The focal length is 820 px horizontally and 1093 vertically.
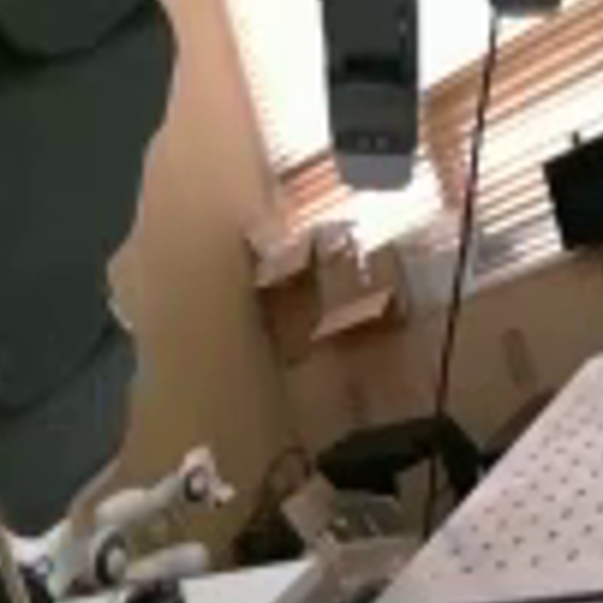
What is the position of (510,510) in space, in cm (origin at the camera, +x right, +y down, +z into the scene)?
(14.8, 11.2, 56.8)

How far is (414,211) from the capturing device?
3401mm

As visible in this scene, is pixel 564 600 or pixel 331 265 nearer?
pixel 564 600

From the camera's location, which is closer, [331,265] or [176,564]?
[176,564]

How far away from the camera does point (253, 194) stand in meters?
3.816

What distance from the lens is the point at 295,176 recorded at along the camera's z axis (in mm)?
3898

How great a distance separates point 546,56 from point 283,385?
5.303 feet

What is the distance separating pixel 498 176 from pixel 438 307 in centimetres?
44.2

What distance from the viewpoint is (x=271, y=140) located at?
3.915m

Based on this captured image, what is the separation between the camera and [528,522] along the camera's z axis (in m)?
0.532

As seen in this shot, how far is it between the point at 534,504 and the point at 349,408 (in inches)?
116.77

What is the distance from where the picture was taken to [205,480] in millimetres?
3026

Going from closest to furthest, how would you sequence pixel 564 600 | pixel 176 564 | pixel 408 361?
1. pixel 564 600
2. pixel 176 564
3. pixel 408 361

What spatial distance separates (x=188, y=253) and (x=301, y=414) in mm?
737

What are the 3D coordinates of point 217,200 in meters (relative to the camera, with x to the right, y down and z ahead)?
(-0.350, -0.333, 3.657)

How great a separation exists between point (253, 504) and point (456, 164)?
1.357 m

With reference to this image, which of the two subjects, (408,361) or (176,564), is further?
(408,361)

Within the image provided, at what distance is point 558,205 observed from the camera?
105.11 inches

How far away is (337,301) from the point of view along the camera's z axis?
138.63 inches

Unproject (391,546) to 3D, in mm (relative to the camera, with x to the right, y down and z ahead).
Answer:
(273, 558, 2475)

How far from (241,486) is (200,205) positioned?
904 millimetres

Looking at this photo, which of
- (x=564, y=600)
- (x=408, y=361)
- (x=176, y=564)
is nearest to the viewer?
(x=564, y=600)

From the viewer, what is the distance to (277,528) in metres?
3.344
